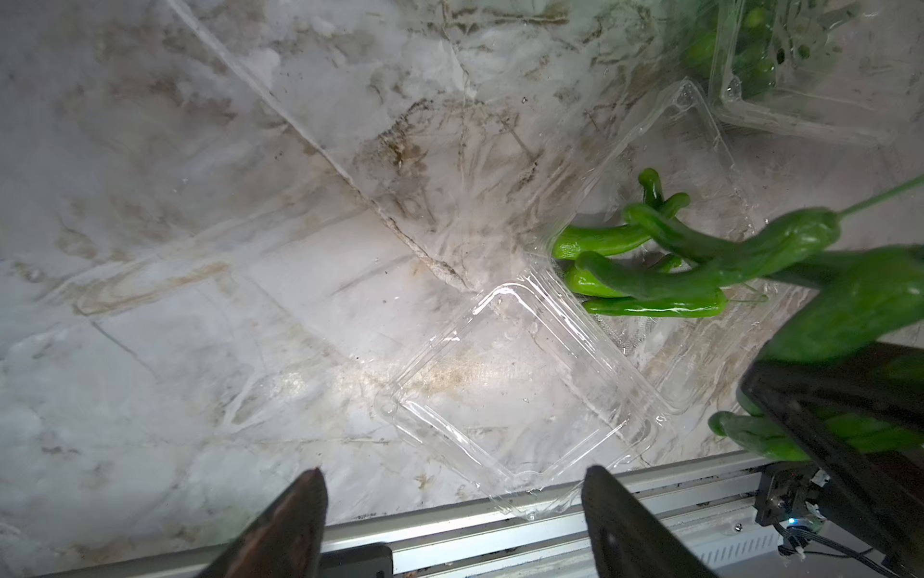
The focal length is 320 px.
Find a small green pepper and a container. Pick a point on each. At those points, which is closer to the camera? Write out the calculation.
Small green pepper: pixel (617, 239), depth ~ 22.4 cm
Container: pixel (521, 396), depth ~ 25.8 cm
Depths: 22.4 < 25.8
Closer to the camera: small green pepper
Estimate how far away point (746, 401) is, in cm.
14.4
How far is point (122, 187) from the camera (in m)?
0.169
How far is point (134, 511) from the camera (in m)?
0.200
